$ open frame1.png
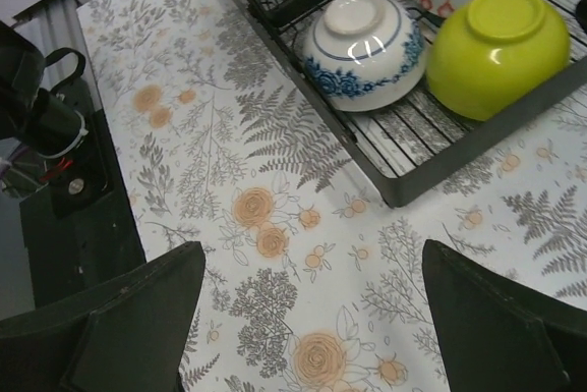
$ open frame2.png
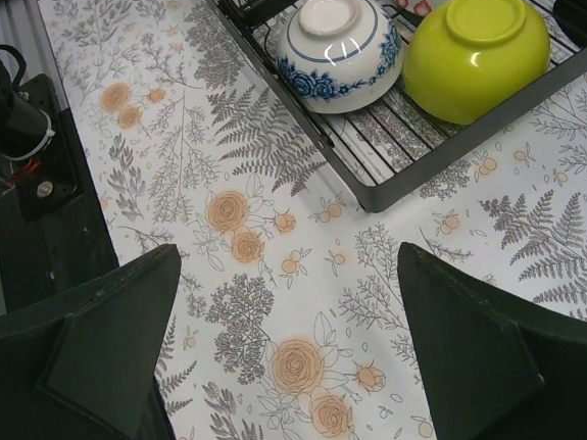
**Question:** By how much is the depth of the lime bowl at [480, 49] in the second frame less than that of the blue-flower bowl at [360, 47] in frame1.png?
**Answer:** 45 millimeters.

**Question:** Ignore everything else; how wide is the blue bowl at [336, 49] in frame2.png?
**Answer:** Approximately 94 millimeters.

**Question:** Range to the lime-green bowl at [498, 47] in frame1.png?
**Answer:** Approximately 284 millimeters.

